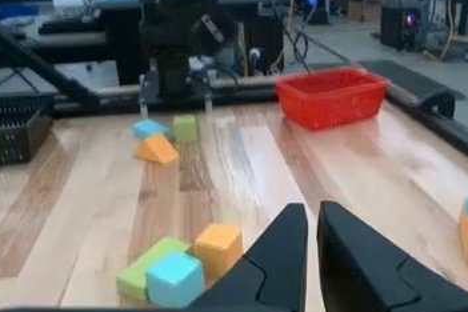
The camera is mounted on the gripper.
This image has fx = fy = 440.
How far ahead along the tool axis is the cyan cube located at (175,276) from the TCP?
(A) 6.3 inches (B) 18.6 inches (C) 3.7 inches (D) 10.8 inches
A
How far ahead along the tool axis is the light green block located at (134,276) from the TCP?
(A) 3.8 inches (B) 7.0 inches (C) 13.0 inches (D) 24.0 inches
B
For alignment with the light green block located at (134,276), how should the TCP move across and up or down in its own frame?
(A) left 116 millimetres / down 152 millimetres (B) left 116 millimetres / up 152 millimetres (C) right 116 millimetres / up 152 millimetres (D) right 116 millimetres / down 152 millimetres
A
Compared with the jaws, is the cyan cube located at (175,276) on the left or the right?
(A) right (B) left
B
